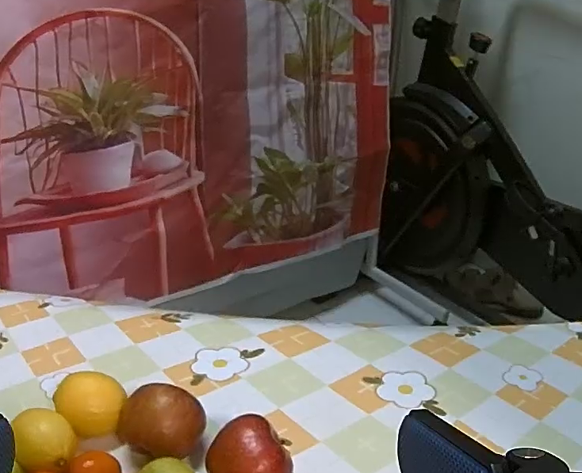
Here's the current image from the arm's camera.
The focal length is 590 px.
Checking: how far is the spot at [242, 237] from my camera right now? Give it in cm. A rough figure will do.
Roughly 129 cm from the viewpoint.
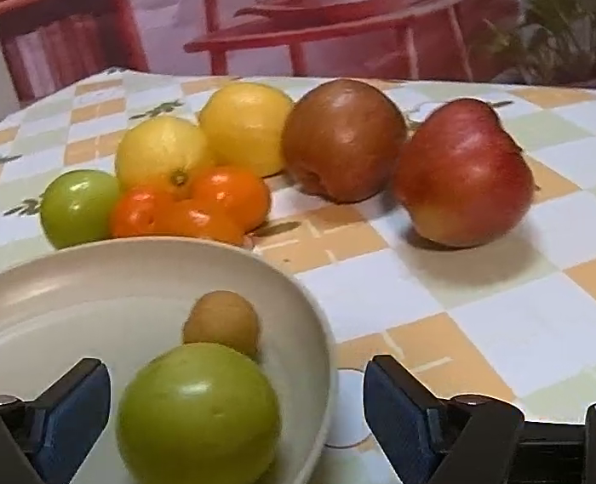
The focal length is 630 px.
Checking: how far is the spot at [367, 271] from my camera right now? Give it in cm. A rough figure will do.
Roughly 28 cm from the viewpoint.
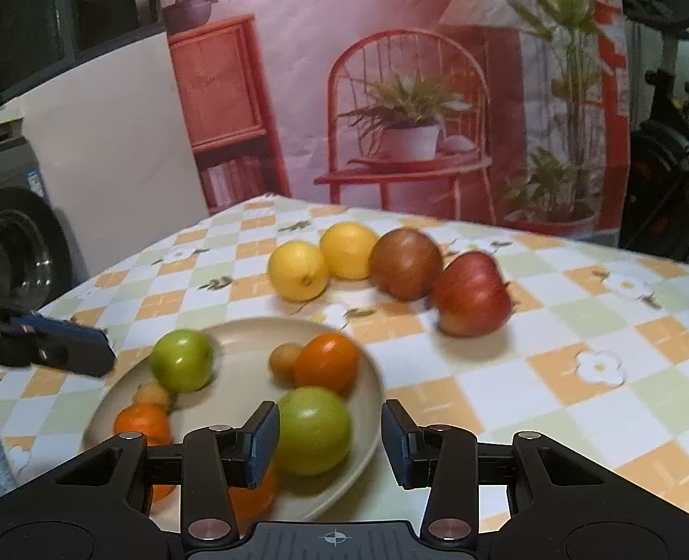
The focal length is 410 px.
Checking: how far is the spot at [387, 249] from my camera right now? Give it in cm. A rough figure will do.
Roughly 35 cm from the viewpoint.
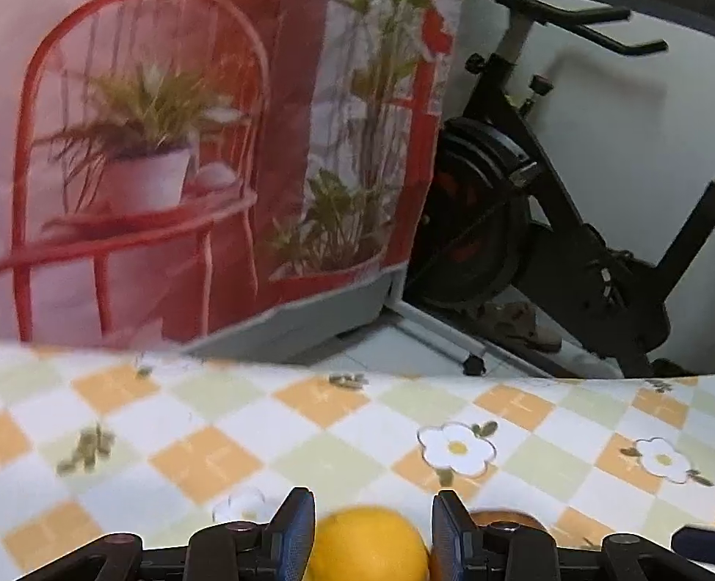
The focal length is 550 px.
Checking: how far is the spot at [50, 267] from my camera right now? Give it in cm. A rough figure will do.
Roughly 68 cm from the viewpoint.
